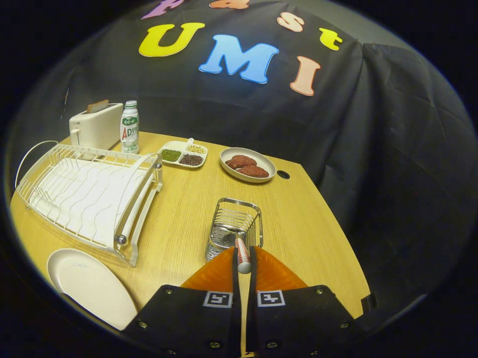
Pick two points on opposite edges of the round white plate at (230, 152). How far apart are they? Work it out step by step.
Actual size: about 19.8 cm
Edges: (220, 156), (274, 174)
Apparent size = sqrt((274 - 220)^2 + (174 - 156)^2) = 57 px
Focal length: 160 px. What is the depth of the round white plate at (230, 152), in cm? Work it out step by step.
Depth = focal length * actual size / apparent size = 160 * 19.8 / 57 = 55.6 cm
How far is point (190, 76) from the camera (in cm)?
56.9
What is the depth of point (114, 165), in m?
0.324
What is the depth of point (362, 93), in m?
0.657
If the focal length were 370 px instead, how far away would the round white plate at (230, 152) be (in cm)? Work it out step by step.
Depth = focal length * actual size / apparent size = 370 * 19.8 / 57 = 128.5 cm
